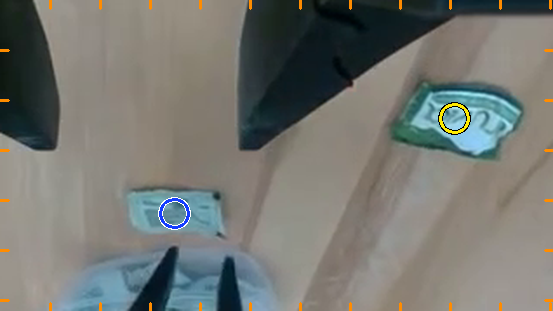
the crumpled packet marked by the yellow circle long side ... 4.7 cm
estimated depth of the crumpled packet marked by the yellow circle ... 23.7 cm
